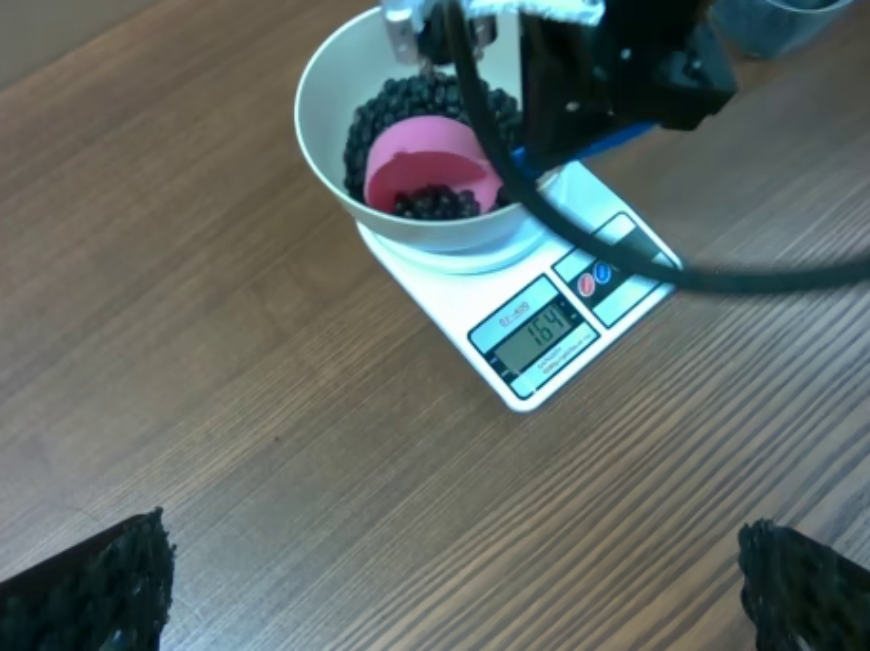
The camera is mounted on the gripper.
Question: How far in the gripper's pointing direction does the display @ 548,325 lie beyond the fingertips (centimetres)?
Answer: 28.4

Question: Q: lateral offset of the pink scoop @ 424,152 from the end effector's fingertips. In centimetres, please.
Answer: left by 2.5

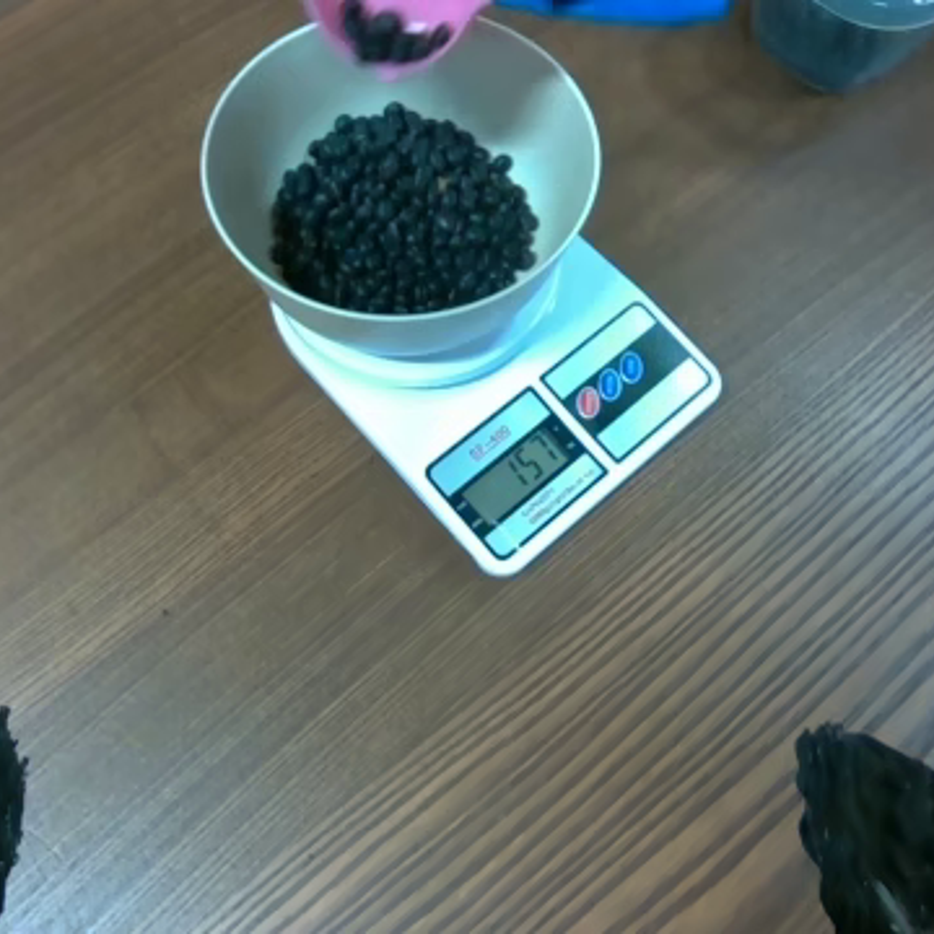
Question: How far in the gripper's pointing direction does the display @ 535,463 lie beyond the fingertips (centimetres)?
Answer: 28.1

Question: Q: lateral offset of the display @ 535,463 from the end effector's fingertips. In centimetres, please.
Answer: right by 4.8

